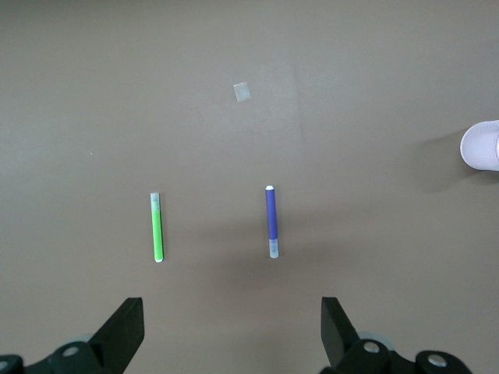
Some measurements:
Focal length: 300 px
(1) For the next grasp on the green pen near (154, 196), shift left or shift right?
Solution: Left, that's it.
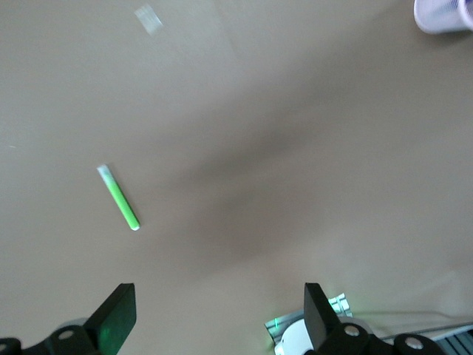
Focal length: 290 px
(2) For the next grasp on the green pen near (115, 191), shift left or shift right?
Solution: Left, that's it.
